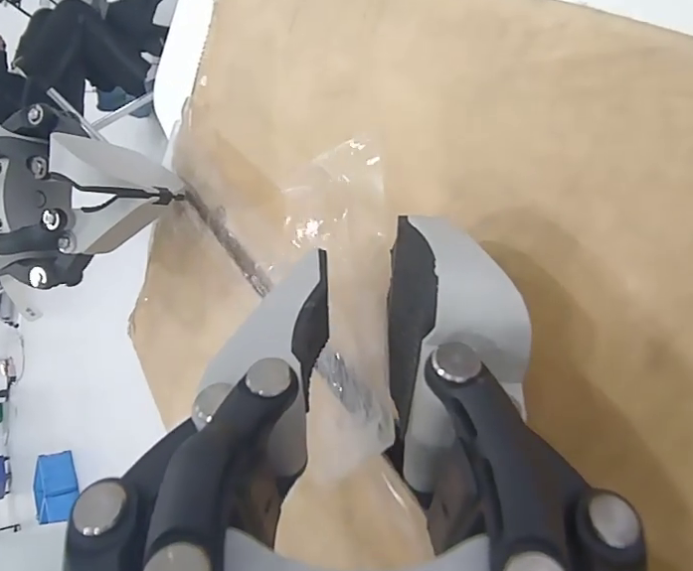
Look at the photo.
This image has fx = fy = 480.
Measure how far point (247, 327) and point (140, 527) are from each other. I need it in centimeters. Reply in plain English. ~4.1 centimeters
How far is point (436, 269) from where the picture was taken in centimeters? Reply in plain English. Depth: 9.3 centimeters.
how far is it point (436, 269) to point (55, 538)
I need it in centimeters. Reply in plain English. Best guess: 62.5 centimeters.
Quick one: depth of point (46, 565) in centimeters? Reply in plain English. Maybe 49.8 centimeters.
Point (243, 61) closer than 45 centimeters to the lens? yes
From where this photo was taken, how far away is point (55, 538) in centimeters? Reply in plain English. About 53.5 centimeters from the camera.
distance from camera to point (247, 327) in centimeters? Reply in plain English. It's 10.1 centimeters away.
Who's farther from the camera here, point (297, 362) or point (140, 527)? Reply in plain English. Point (297, 362), I'd say.
